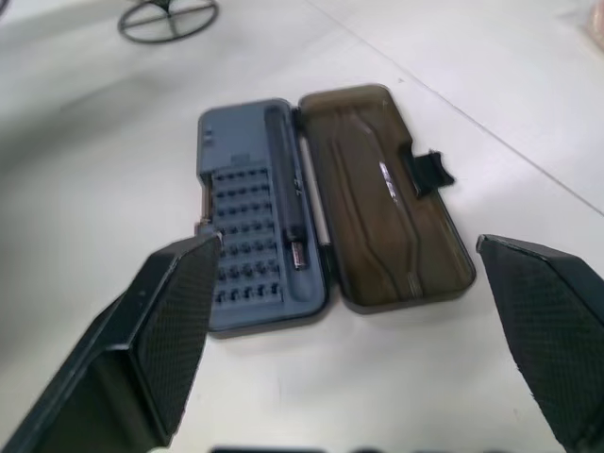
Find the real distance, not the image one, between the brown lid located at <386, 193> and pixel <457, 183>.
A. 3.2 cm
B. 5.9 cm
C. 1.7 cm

B

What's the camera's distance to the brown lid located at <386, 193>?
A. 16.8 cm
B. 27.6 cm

B

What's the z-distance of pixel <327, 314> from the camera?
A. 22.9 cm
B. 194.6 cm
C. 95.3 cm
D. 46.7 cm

A

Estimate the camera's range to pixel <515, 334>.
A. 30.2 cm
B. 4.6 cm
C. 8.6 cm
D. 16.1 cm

C

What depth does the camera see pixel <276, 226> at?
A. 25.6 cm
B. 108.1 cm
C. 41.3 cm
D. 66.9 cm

A

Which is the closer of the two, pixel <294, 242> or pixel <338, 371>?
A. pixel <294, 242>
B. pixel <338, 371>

B

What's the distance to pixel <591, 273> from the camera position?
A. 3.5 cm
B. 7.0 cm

B

